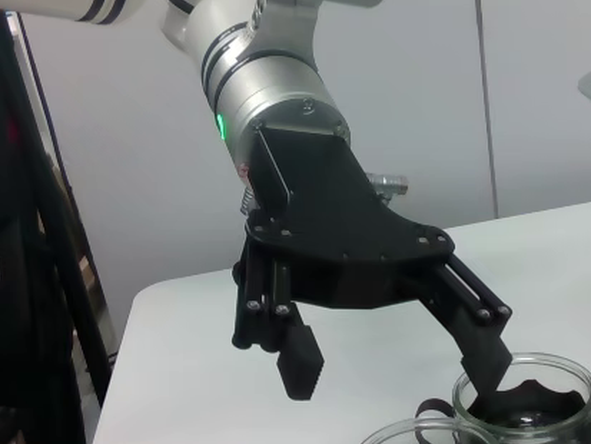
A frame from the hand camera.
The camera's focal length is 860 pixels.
Looking at this photo, is the surface at x=115, y=394 or the surface at x=324, y=282 farther from where the picture was taken?
Answer: The surface at x=115, y=394 is more distant.
Are the camera and the surface at x=441, y=216 separated by more than 100 centimetres? Return a boolean.
Answer: false
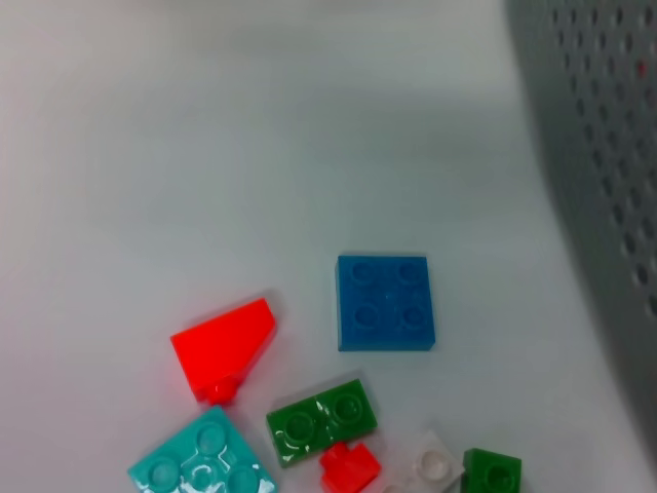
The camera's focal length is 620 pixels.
Looking at this photo, is the surface at x=186, y=424 or the surface at x=555, y=172 farther from where the picture was taken?
Answer: The surface at x=555, y=172 is more distant.
Are the camera and the surface at x=264, y=268 separated by more than 30 centimetres? Return a boolean.
Answer: false
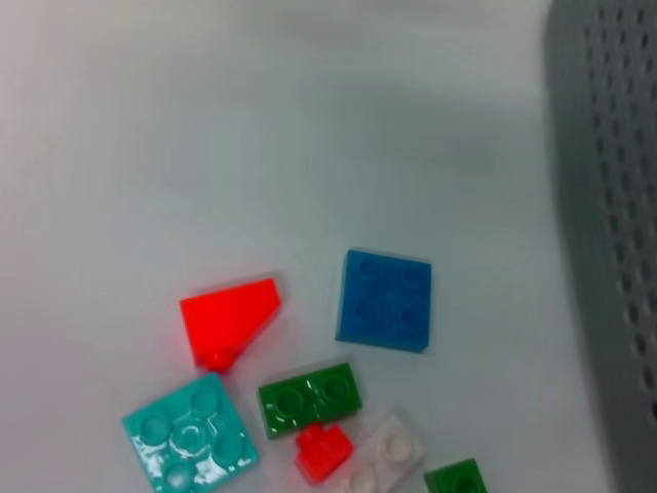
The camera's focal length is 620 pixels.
Looking at this photo, is the surface at x=414, y=67 or the surface at x=624, y=254 farther from where the picture was taken?
Answer: The surface at x=414, y=67 is more distant.
Are the camera and the surface at x=90, y=153 separated by more than 50 centimetres? Return a boolean.
Answer: false
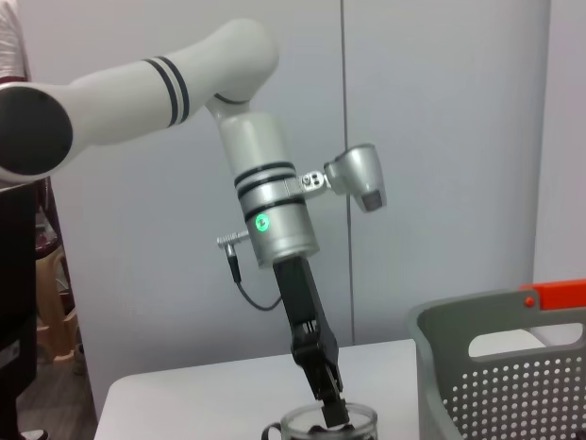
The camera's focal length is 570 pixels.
Looking at this photo, is the surface at x=72, y=415 or the surface at x=307, y=159 farther from where the picture was taken?
Answer: The surface at x=72, y=415 is more distant.
Are the camera and the surface at x=351, y=368 separated by more than 100 centimetres? Return a boolean.
Answer: false
